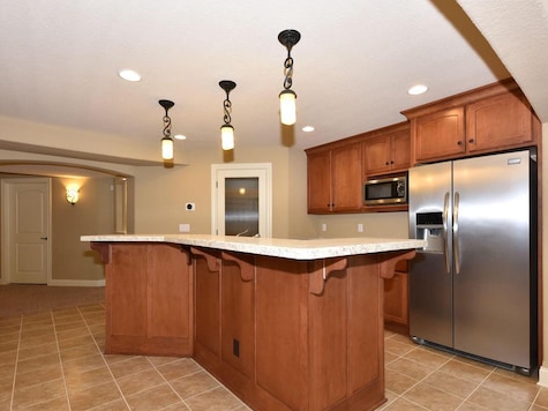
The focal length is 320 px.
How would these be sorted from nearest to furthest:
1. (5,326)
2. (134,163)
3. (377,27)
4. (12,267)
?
(377,27), (5,326), (134,163), (12,267)

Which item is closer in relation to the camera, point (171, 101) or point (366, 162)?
point (171, 101)

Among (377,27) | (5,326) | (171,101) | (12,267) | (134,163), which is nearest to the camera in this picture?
(377,27)

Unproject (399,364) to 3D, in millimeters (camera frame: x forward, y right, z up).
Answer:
(2725, 1097, -1390)

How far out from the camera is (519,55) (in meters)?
1.61

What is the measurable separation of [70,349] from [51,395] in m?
0.93

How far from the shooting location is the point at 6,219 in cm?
646

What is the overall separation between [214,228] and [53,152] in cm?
231

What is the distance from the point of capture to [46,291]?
565cm

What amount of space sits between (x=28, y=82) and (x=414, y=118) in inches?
138

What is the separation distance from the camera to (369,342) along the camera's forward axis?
79.6 inches

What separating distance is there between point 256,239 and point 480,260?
77.1 inches

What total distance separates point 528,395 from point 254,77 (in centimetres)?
307

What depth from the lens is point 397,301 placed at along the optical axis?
11.5 feet

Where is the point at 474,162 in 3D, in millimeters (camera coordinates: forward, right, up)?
(2747, 1701, 359)

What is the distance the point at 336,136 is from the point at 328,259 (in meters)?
2.98

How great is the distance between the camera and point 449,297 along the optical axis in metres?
2.87

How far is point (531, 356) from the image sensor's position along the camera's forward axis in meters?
2.45

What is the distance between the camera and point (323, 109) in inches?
130

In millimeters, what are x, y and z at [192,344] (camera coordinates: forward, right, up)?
(2815, -746, -1269)

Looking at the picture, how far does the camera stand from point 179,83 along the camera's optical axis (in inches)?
106

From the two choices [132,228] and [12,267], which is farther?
[12,267]

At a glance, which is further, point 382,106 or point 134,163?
point 134,163
